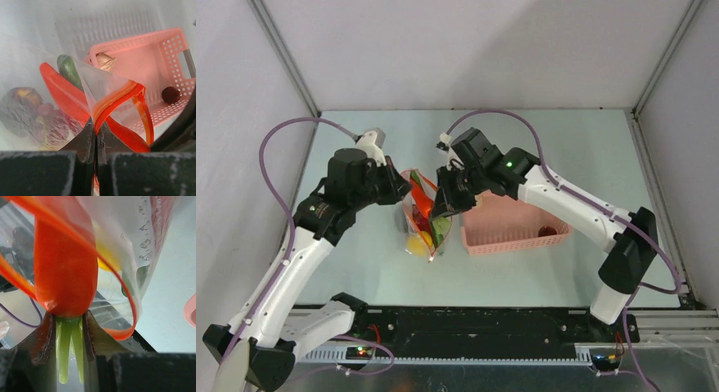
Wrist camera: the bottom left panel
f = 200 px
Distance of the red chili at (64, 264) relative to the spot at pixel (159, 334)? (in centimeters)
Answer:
Looks like 29.6 centimeters.
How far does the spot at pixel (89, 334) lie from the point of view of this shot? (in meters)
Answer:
Depth: 0.095 meters.
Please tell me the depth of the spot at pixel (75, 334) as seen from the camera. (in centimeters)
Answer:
I'd say 13.0 centimeters.
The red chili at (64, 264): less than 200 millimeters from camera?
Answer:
Yes
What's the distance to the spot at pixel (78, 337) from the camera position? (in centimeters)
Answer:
It's about 12.9 centimeters away.
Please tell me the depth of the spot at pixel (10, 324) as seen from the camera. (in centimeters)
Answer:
Its depth is about 67.4 centimeters.
